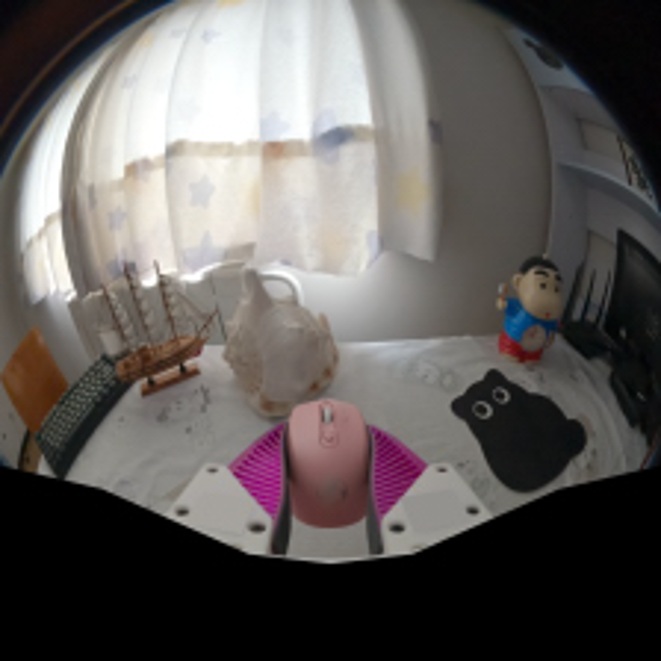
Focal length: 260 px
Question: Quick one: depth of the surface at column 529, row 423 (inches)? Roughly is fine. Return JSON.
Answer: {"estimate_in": 12}

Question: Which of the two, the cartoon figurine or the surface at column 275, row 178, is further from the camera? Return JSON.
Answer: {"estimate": "surface at column 275, row 178"}

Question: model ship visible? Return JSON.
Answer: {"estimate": true}

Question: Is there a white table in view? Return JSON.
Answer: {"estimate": true}

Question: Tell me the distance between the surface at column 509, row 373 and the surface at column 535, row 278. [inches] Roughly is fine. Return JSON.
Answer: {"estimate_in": 8}

